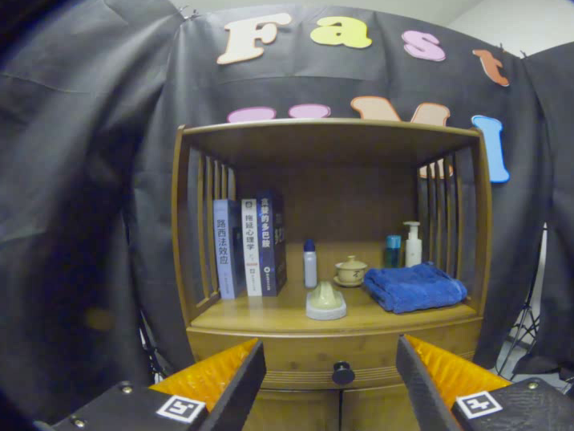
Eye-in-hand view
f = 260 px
**Could you estimate how far the knob at (341, 373) is from the camera? (Unit: inches) Number only.**
13.3

**Determine the distance from the point at (515, 245) to the knob at (341, 373). (Unit: inches) Number only.**
34.8

**Could you figure out which of the point at (482, 150) and the point at (499, 268) is farther away?**
point at (499, 268)

**I want the one farther from the camera, the point at (397, 83) or the point at (192, 290).**
point at (397, 83)

**hey which is further back, the point at (362, 357) or the point at (515, 245)**
point at (515, 245)

**How far into the scene is the point at (354, 333), counting from the camera? (Unit: inches) Number only.**
14.6

